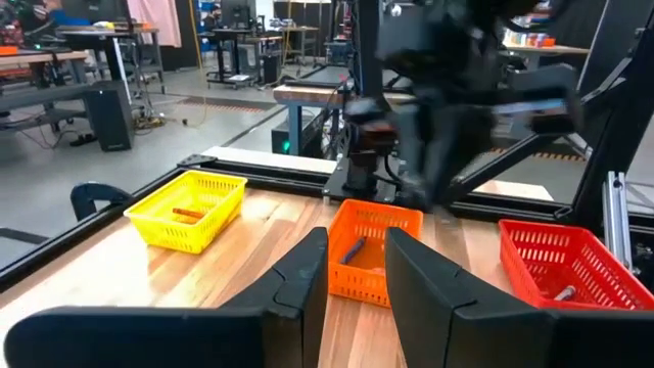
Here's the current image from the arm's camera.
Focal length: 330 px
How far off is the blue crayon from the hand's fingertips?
About 35.6 cm from the blue crayon.
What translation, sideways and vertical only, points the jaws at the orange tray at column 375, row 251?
Slide 5.5 cm right and 19.2 cm down.
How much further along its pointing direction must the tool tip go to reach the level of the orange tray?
Still 31.5 cm.
